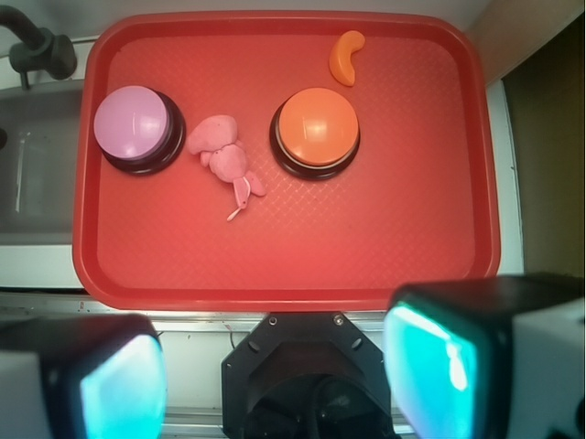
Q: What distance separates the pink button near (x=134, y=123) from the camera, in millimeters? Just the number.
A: 265
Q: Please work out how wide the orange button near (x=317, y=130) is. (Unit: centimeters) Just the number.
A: 7.4
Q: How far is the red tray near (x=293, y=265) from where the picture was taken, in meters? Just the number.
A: 0.286
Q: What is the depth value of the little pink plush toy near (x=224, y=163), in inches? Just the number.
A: 10.4
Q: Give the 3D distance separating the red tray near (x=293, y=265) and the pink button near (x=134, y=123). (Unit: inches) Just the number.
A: 7.6
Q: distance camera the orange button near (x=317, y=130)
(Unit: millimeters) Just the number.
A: 266
